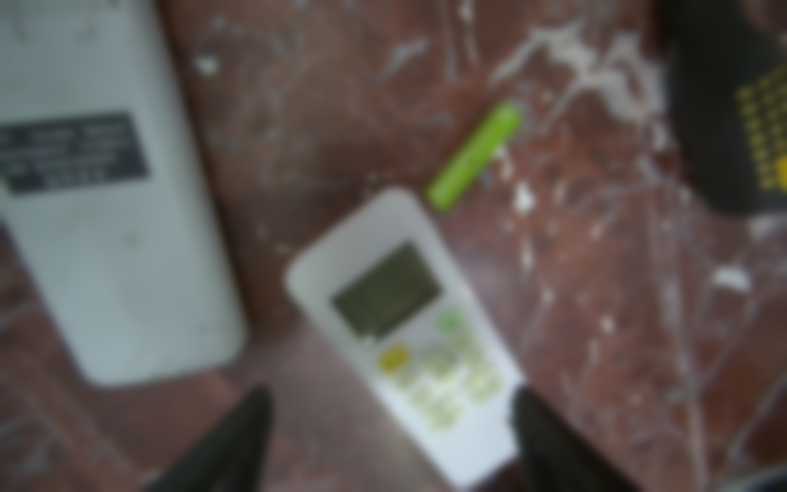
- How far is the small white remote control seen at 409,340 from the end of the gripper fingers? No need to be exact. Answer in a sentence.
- Measured at the fingertips, my distance to the small white remote control seen at 409,340 is 23 mm.
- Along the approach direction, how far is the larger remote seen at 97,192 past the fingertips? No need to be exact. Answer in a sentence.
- Depth-wise, along the approach, the larger remote seen at 97,192 lies in front of the fingers by 18 mm.
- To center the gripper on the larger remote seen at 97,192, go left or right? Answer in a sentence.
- Measured against the claw, the larger remote seen at 97,192 lies left.
